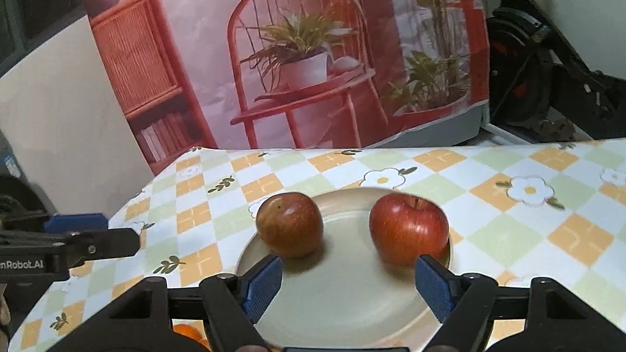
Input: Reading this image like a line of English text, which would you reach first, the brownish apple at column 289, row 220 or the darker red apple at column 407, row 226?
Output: the brownish apple
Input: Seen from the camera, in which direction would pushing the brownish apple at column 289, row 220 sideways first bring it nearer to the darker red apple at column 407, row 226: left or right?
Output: right
